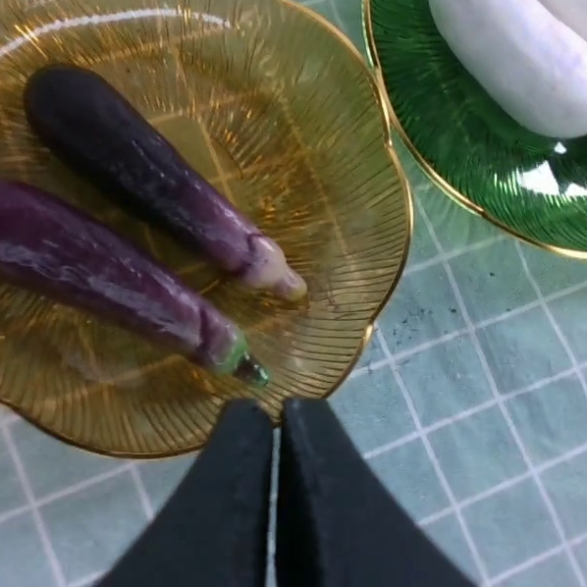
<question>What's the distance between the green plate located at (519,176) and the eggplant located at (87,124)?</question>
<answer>23.9 centimetres</answer>
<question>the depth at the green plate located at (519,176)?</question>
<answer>49.3 centimetres</answer>
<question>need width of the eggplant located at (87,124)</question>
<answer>3.3 centimetres</answer>
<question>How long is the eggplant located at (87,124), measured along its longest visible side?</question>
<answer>14.8 centimetres</answer>
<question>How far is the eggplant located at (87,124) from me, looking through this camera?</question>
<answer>41.2 centimetres</answer>
